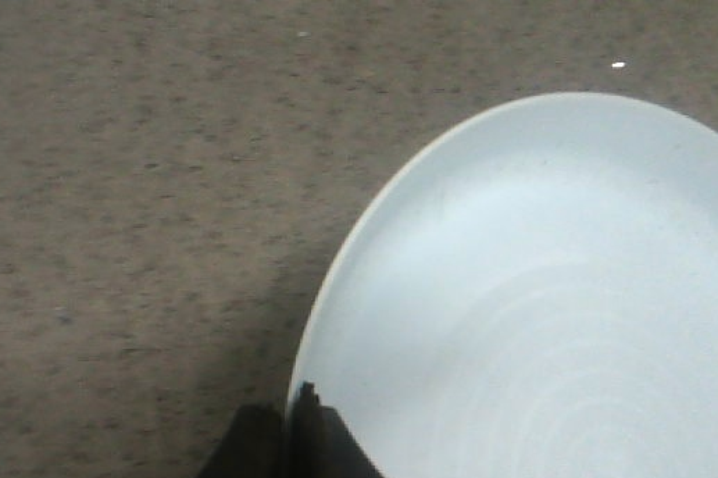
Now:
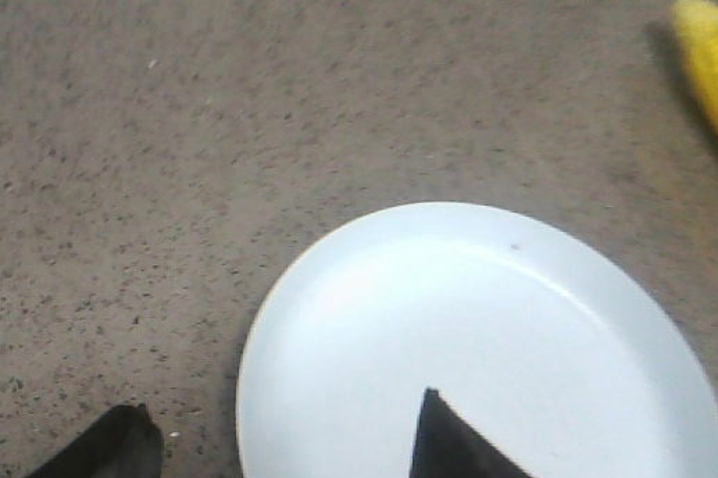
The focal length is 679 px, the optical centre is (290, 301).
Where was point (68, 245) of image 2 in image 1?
[220, 236]
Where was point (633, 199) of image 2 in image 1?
out of view
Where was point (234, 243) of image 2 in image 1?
hidden
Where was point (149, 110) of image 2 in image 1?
[303, 84]
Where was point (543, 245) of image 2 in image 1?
out of view
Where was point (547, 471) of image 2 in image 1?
out of view
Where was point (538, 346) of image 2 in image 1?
out of view
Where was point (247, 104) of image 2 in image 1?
[411, 79]
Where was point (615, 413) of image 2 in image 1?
out of view
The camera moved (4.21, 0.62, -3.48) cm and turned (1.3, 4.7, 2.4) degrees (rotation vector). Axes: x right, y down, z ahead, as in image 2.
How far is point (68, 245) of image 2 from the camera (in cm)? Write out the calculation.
In image 1: (220, 236)
Lens distortion: small
Without the rotation = (220, 236) rotated by (-1.3, -4.7, -2.4) degrees = (161, 255)
Parallax in x = 161 - 68 = 93 px
Pixels from centre = 161 - 290 = -129 px
Depth = (focal length * move right - pixels from centre * move ahead) / parallax = (679 * 4.21 - (-129) * (-3.48)) / 93 = (2858.59 - 448.92) / 93 = 2409.67 / 93 = 25.9 cm
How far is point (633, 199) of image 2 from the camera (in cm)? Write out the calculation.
In image 1: out of view, so can't triangulate
Estimated depth: about 33.8 cm
